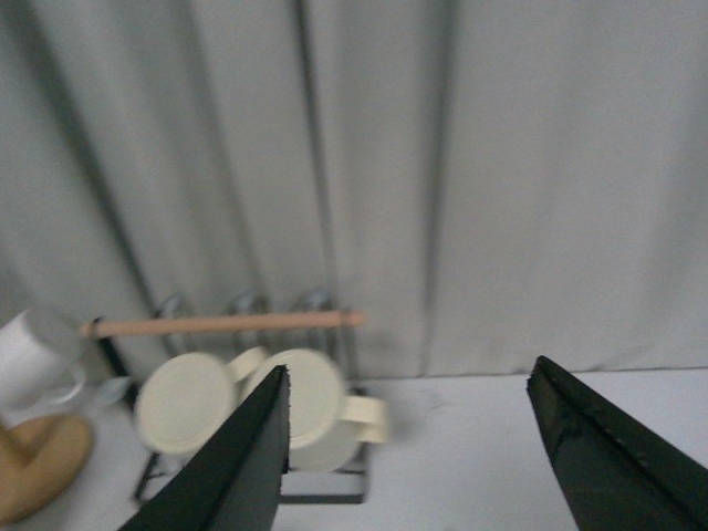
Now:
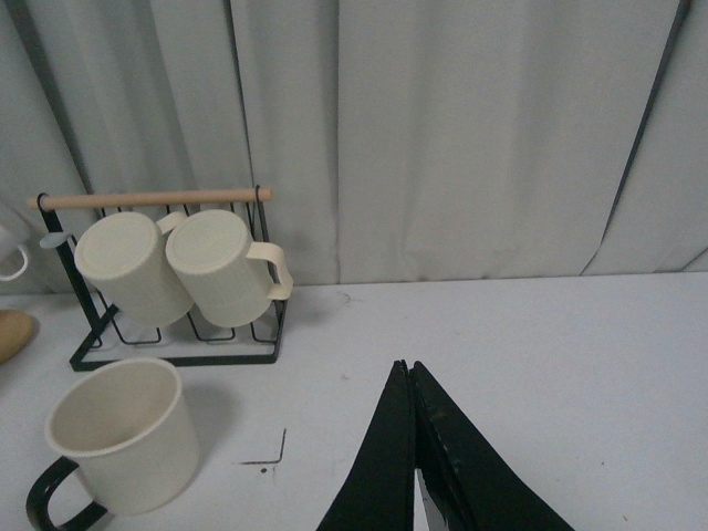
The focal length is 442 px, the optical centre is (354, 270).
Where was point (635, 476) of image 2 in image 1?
out of view
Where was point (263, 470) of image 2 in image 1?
out of view
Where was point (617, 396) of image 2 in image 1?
out of view
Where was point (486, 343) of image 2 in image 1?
hidden
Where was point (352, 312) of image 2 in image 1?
[446, 422]
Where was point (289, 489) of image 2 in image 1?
out of view
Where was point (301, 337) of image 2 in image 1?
[390, 463]
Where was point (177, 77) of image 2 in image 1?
[247, 182]
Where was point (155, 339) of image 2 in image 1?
hidden
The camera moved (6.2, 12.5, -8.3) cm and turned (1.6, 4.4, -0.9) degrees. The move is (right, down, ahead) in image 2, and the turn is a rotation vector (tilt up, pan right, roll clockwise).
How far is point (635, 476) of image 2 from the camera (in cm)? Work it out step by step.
In image 1: out of view, so can't triangulate
Depth by eye ~ 36.0 cm
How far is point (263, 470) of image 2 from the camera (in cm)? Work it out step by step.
In image 1: out of view, so can't triangulate
Depth by eye ~ 37.2 cm
